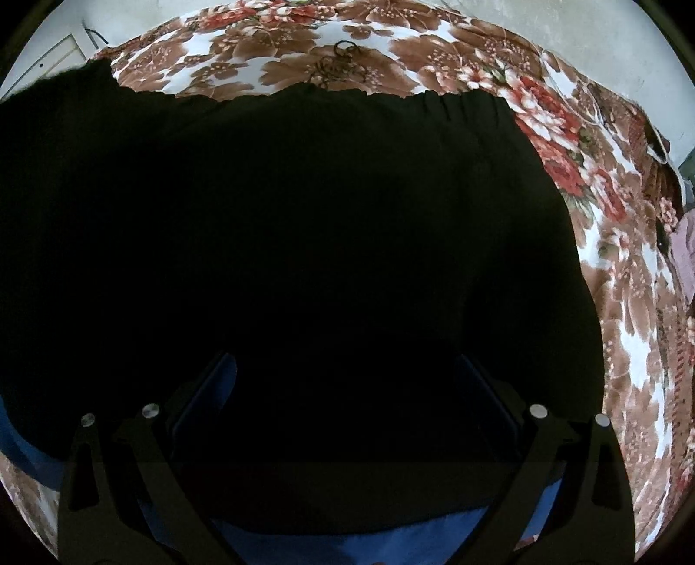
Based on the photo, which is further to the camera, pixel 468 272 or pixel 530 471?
pixel 468 272

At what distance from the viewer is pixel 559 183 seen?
234mm

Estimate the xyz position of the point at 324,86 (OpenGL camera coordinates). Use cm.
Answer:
(-2.7, 22.9, -25.1)

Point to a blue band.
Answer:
(369,539)

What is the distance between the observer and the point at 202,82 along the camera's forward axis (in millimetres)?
248

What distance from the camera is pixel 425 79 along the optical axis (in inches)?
10.97

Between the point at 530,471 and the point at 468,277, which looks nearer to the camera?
the point at 530,471

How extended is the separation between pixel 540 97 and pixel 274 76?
442 millimetres

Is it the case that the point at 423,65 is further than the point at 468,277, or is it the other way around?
the point at 423,65

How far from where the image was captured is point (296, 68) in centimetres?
27.0

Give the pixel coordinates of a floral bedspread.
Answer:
[348,57]

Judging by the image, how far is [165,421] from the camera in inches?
2.39

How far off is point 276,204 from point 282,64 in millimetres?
304

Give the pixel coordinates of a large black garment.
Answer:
[304, 217]

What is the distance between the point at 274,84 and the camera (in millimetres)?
249

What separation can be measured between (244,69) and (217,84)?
5.3 centimetres

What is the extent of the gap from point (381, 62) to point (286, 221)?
33.1 cm

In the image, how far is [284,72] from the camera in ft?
0.87

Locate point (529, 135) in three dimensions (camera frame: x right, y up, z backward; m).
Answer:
(0.255, 0.205, -0.267)

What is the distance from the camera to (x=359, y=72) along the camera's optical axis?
0.28 metres
